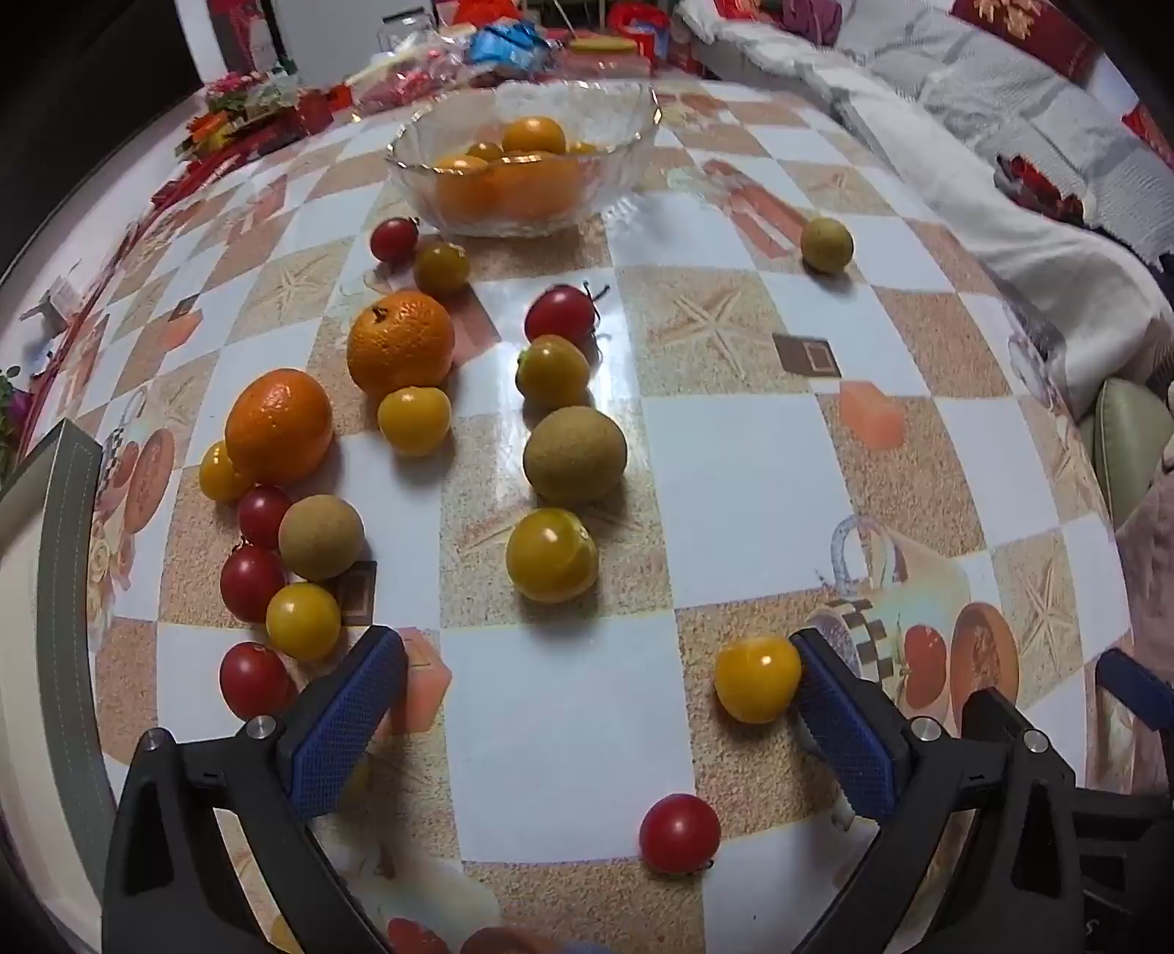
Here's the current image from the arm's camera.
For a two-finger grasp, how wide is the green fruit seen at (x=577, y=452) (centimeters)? 2.6
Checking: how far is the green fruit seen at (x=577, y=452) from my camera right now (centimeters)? 10.7
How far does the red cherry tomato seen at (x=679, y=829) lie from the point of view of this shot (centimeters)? 8.1
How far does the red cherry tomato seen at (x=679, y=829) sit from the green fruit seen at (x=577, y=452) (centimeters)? 9.2
